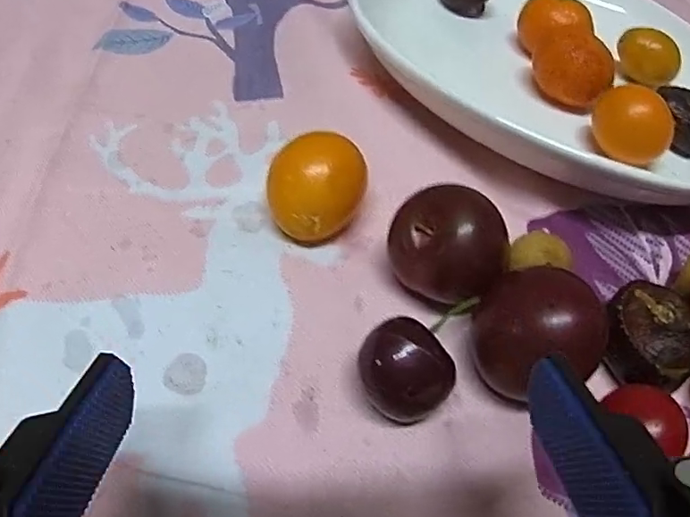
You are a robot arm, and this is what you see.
> In this frame rotated by 180 degrees, is the dark plum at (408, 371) to the left or right of the tangerine at (548, 12)?
right
> Does nudging the orange tomato at (319, 170) on its right side, as the camera sees it, move it closer or farther, relative to the tangerine at (548, 12)?
farther
> Suppose a radar at the camera lens pinged once. Would the echo off the tangerine at (548, 12) arrive after the echo off the dark plum?
yes
> Treating the image as a 2D array with row 0 at the bottom, is the orange tomato at (319, 170) in a higher-numbered row than the dark plum?
yes
> Suppose a lens blur is added that grows stronger with distance from the camera. Which of the orange tomato at (319, 170) or the tangerine at (548, 12) would be less blurred?
the orange tomato
> To shove the white plate at (468, 69) toward the middle of the image, which side of it do you press on, right or left?
right
